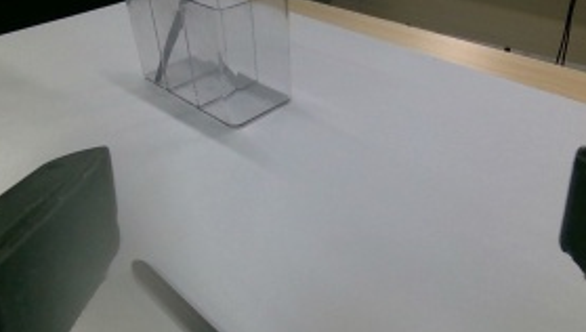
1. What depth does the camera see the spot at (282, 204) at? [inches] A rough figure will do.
10 inches
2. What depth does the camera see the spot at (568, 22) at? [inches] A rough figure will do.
48 inches
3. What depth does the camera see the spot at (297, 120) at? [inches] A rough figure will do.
13 inches
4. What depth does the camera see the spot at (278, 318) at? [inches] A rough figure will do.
8 inches
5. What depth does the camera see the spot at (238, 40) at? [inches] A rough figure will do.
11 inches
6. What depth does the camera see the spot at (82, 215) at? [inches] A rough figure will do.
3 inches
